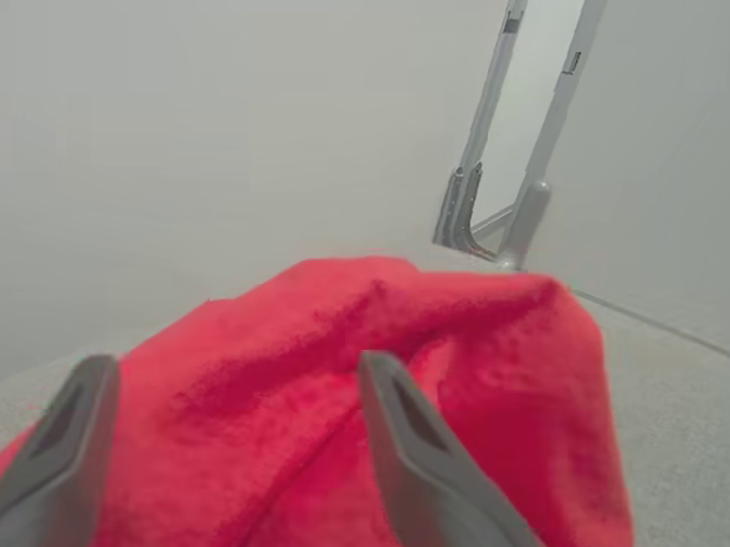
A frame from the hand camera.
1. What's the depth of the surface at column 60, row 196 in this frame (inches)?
Roughly 21.0 inches from the viewpoint.
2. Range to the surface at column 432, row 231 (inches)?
The camera is 48.3 inches from the surface at column 432, row 231.
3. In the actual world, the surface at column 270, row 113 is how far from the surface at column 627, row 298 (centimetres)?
Roughly 61.2 centimetres.
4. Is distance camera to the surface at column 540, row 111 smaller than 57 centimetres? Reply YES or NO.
NO.
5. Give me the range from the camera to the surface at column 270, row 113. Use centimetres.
Its depth is about 71.8 centimetres.
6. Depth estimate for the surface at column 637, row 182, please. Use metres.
Around 0.963 metres.
